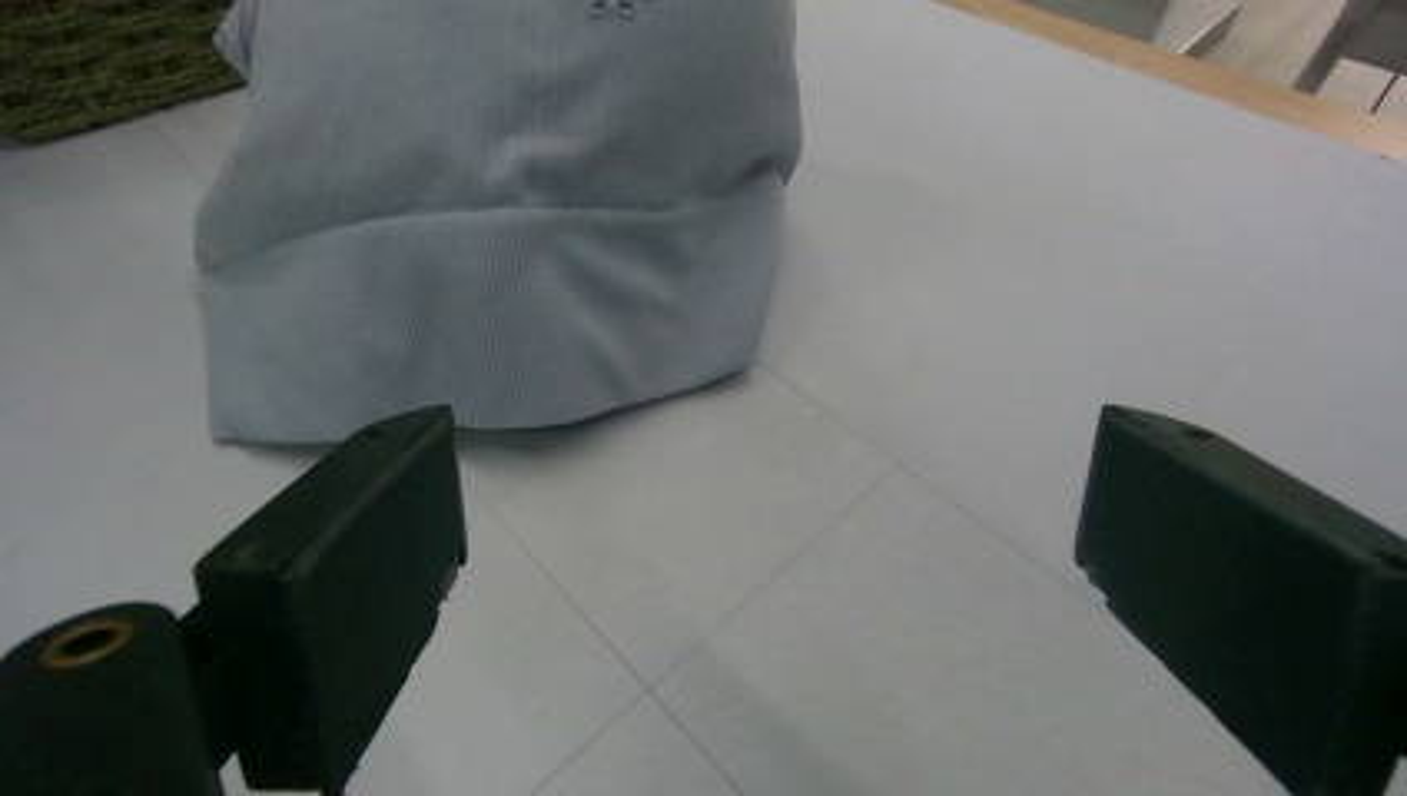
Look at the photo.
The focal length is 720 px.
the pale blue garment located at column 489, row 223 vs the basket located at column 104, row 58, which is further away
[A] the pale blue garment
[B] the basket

[B] the basket

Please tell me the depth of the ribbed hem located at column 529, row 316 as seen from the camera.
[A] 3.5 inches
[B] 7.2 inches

[B] 7.2 inches

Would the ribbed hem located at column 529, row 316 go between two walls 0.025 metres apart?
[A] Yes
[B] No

[B] No

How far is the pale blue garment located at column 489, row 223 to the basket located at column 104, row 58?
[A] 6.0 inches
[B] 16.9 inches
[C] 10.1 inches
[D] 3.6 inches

[C] 10.1 inches

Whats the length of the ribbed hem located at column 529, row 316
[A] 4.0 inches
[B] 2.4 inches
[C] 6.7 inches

[C] 6.7 inches

